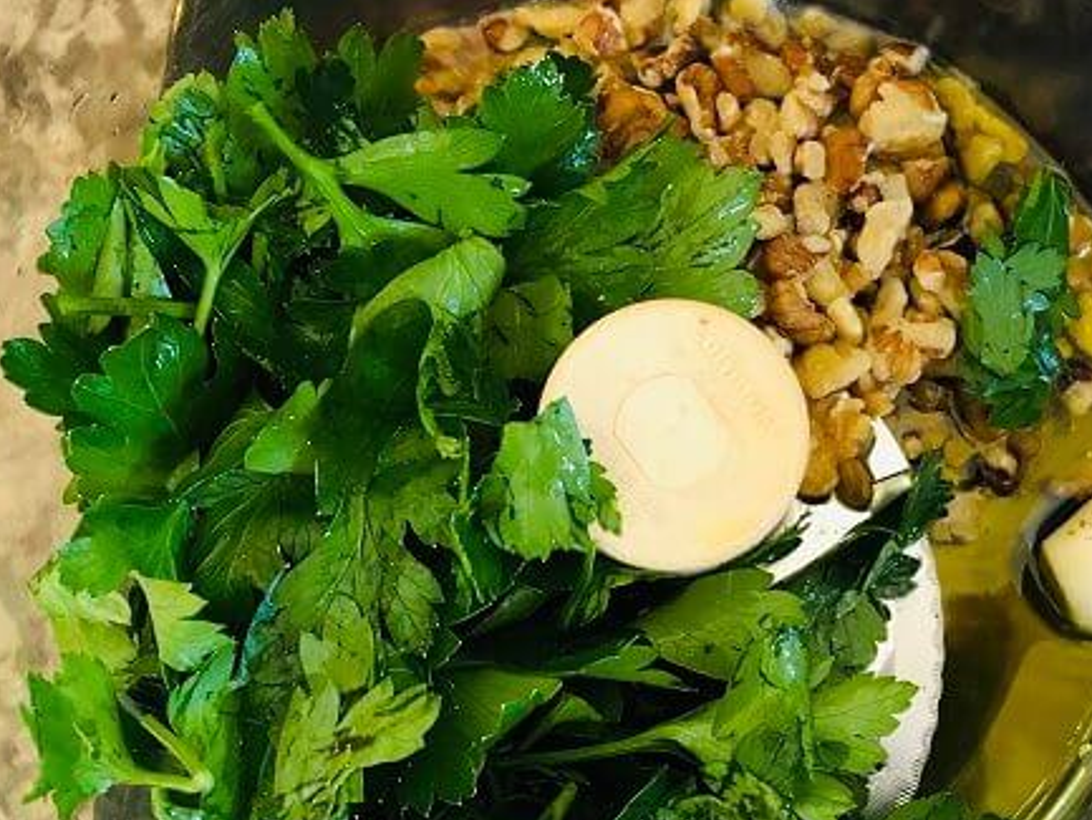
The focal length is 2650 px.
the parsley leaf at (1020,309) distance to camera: 40.2 centimeters
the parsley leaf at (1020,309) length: 3.9 centimeters
